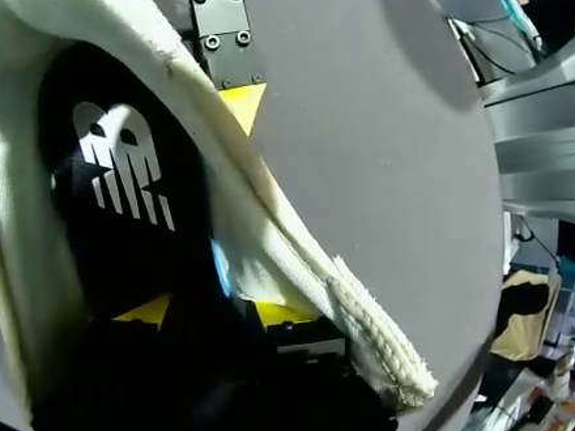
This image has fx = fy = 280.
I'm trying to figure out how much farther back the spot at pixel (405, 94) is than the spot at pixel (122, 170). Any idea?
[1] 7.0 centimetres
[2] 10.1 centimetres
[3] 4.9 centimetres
2
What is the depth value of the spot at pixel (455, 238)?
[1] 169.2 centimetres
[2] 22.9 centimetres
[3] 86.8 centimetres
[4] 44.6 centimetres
2
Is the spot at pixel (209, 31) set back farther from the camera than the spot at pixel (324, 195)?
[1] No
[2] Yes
1
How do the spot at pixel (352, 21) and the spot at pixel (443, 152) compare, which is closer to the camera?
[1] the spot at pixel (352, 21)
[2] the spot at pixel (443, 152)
1
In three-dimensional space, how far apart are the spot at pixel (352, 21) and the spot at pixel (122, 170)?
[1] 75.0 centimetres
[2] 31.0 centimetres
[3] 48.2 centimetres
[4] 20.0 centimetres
4
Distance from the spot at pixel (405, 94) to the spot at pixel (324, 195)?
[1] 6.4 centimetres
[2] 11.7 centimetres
2
